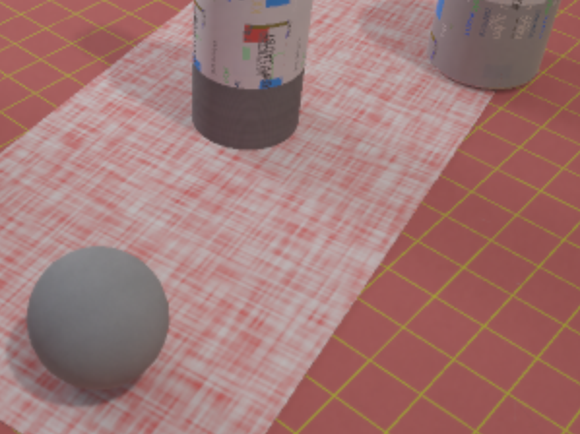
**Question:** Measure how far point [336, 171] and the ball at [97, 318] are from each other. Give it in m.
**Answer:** 0.189

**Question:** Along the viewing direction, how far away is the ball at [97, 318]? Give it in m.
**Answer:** 0.331

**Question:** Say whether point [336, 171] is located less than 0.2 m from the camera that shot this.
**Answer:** no

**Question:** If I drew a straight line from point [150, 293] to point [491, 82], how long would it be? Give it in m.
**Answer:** 0.278

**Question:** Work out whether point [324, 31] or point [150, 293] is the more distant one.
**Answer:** point [324, 31]

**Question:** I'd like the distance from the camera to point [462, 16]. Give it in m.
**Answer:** 0.521

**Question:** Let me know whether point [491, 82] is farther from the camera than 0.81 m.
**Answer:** no

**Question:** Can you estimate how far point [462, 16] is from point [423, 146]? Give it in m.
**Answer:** 0.079

